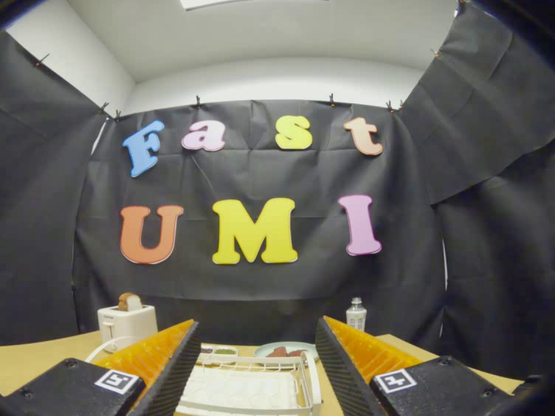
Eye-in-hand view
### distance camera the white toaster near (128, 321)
about 48.5 cm

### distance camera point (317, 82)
about 154.5 cm

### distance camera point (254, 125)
about 119.6 cm

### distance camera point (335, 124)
about 123.1 cm

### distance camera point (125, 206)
about 98.6 cm

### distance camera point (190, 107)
about 123.0 cm

